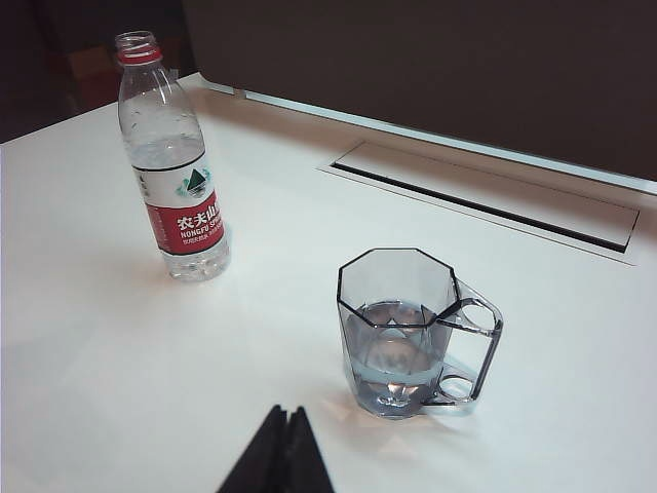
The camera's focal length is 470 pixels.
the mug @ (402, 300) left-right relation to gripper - right
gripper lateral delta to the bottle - left: 139 mm
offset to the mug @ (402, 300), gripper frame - right: 56 mm, down: 139 mm and forward: 218 mm
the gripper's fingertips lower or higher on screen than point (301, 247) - lower
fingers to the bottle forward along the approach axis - 311 mm
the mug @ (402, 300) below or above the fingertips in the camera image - above
